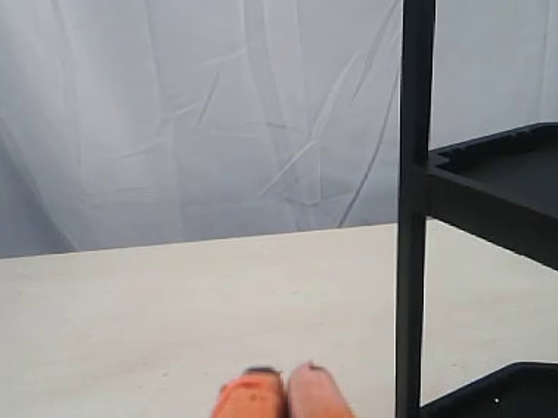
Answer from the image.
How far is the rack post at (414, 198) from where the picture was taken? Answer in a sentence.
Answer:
That's 34.7 cm.
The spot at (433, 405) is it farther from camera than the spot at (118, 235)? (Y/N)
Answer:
N.
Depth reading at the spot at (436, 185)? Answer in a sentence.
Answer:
The spot at (436, 185) sits about 33.0 cm away.
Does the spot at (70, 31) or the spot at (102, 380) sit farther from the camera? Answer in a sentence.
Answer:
The spot at (70, 31) is the farther one.
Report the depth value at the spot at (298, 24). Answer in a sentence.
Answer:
I'd estimate 74.4 cm.
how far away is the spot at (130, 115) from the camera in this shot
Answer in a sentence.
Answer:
The camera is 76.5 cm from the spot at (130, 115).
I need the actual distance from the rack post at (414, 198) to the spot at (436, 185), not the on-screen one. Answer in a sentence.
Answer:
I get 1.9 cm.
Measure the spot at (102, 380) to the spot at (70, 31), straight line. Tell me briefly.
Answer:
Looks like 37.1 cm.
